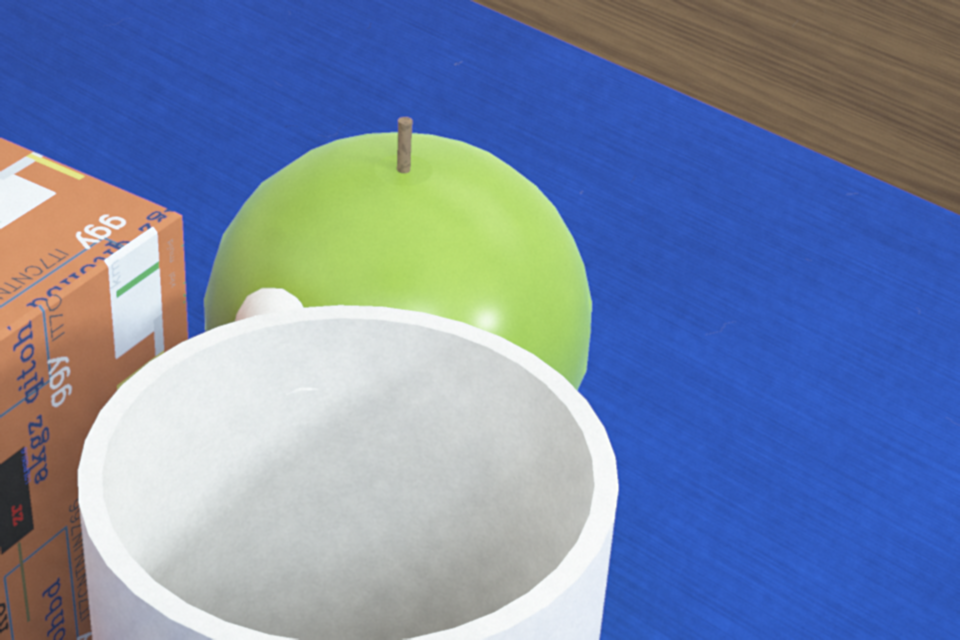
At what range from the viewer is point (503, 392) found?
27.3 cm

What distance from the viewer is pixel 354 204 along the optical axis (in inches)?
13.16

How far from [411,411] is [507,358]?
0.02m

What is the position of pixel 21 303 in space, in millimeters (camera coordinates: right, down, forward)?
(-68, -2, 283)

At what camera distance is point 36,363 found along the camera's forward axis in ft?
0.94

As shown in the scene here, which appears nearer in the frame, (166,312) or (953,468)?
(166,312)

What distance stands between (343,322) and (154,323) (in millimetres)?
48

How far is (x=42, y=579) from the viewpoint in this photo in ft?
1.01

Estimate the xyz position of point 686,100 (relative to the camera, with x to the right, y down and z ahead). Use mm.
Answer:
(54, -58, 501)

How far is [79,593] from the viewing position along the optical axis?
319 millimetres

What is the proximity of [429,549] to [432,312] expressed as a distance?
0.05 metres

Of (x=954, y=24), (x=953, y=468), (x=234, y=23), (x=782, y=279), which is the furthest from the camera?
(x=954, y=24)

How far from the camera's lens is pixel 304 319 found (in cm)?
27.4

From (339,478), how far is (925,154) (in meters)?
1.98

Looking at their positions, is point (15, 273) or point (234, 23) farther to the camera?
point (234, 23)

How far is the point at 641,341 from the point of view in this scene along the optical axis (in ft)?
1.36

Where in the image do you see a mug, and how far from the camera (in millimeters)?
(346, 486), 294 millimeters

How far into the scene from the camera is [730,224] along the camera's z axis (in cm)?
45.5
